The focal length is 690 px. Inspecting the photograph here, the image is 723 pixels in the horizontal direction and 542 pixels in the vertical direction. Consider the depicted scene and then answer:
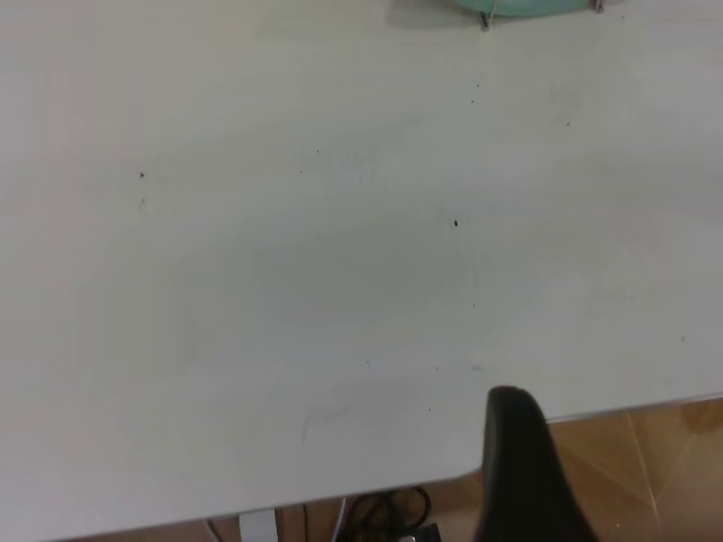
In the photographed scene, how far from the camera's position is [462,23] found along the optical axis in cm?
50.2

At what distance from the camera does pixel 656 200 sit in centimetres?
45.4

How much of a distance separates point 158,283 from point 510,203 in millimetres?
234

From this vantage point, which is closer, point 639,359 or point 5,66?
point 639,359

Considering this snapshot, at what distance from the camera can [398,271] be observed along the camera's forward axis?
0.44 m

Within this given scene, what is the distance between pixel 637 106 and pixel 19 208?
0.42 meters

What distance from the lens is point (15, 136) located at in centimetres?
48.3

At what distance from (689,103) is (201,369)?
36.9cm

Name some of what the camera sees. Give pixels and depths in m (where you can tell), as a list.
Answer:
- green plate (525,8)
- pale tabletop (282,247): 0.451 m
- plate rack (486,19): 0.502 m

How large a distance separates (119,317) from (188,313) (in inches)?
1.70

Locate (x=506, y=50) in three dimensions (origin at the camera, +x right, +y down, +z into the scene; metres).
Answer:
(0.098, -0.163, 0.494)

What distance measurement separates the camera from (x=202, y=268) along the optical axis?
1.468ft

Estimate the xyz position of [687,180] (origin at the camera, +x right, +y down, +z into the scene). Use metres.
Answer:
(0.208, -0.065, 0.458)

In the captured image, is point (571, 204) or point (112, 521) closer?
point (112, 521)

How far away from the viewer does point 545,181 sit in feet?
1.51

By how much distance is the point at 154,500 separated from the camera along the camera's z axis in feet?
1.32

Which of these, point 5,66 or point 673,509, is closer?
point 5,66

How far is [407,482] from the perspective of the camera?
15.84 inches
